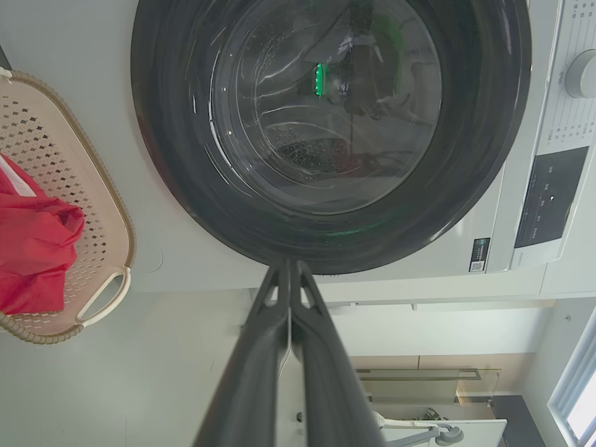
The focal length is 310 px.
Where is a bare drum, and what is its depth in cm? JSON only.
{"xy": [325, 111], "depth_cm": 41.8}
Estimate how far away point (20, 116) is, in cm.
33.5
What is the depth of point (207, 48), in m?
0.36
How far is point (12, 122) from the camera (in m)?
0.34
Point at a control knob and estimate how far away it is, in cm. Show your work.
Pixel: (591, 73)
Endpoints: (589, 99), (593, 49)
Apparent size = sqrt((593 - 589)^2 + (99 - 49)^2) = 50 px
Physical size ≈ 5.4 cm
Distance from the camera = focal length * physical size / apparent size = 310 * 5.4 / 50 = 33.5 cm
